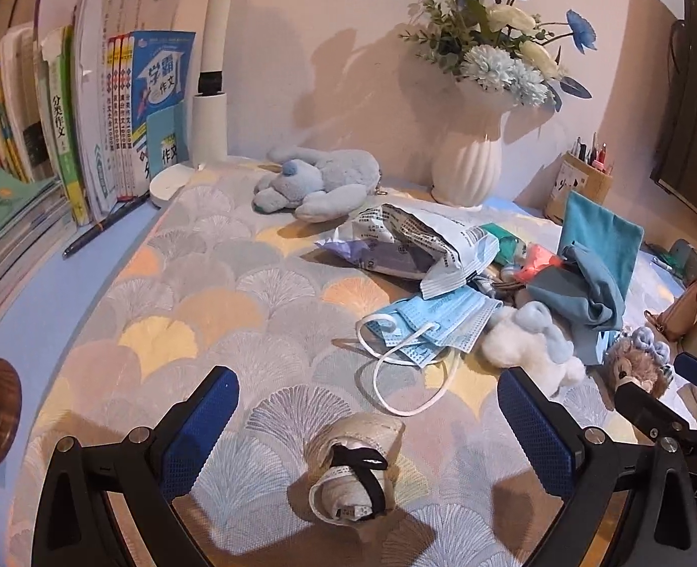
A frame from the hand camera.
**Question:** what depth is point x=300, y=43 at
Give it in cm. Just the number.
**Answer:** 32.2

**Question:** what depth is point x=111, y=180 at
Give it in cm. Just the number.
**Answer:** 27.1

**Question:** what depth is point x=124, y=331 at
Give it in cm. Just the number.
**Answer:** 16.3

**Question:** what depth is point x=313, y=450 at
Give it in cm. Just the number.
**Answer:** 13.5

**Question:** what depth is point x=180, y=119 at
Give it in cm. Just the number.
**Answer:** 36.0

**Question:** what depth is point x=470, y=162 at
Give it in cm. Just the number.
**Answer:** 33.4

